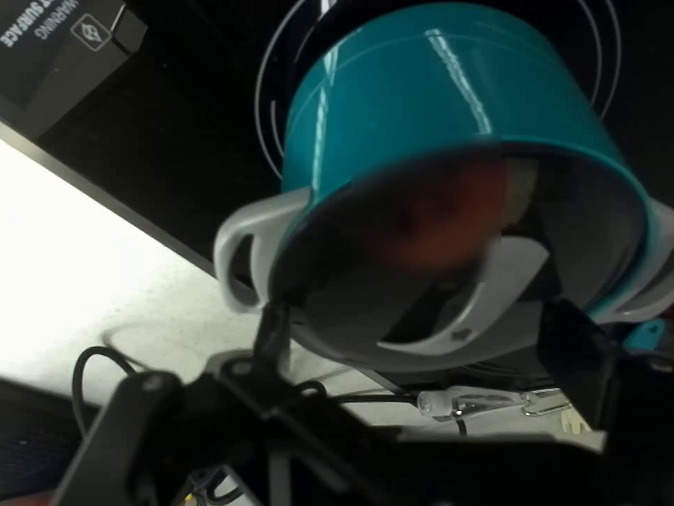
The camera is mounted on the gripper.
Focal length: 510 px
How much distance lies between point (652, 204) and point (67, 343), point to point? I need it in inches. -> About 14.5 inches apart.
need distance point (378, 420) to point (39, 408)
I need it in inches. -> roughly 11.8 inches
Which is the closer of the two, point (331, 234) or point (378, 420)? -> Point (331, 234) is nearer.
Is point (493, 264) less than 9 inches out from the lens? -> yes
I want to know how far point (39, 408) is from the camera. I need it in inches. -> Approximately 16.6 inches.
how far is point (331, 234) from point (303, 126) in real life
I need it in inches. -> roughly 1.9 inches
